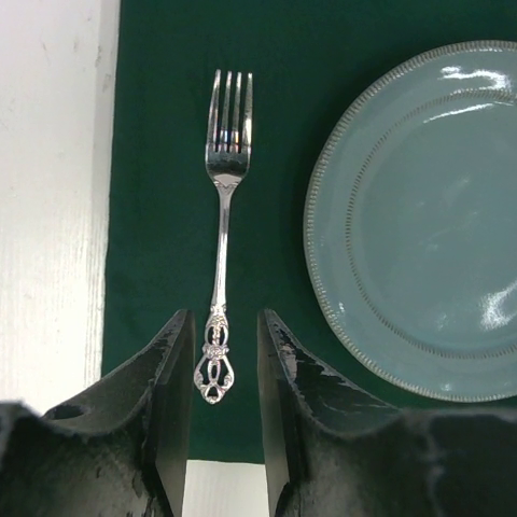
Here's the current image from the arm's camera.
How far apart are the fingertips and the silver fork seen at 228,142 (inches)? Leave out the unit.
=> 6.5
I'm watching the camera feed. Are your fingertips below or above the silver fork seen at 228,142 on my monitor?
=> below
